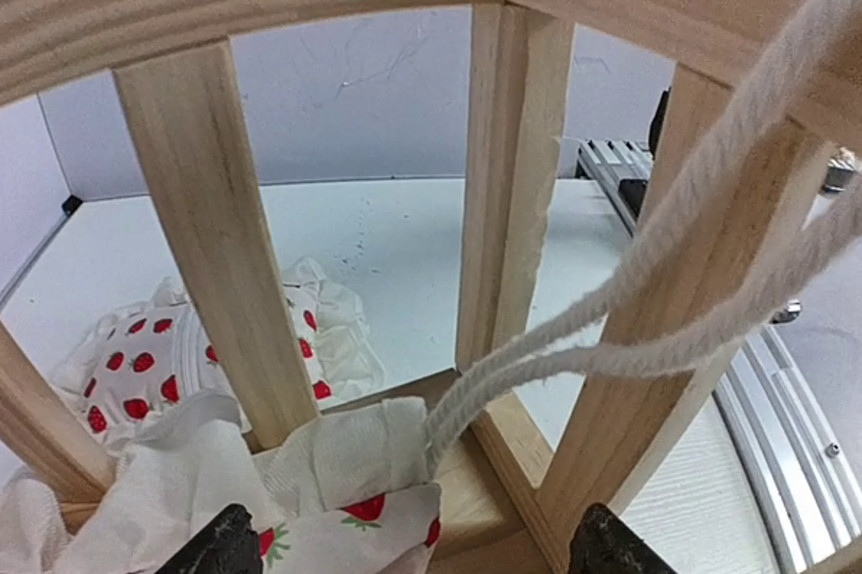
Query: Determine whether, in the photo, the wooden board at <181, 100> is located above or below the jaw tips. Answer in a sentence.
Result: In the photo, the wooden board at <181, 100> is above the jaw tips.
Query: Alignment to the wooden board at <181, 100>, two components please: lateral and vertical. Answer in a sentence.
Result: To face the wooden board at <181, 100> head-on, the hand should translate 0.046 meters left and 0.083 meters up.
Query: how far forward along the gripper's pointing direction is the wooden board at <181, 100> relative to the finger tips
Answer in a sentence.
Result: The approach-axis offset between the TCP and the wooden board at <181, 100> is 0.029 meters.
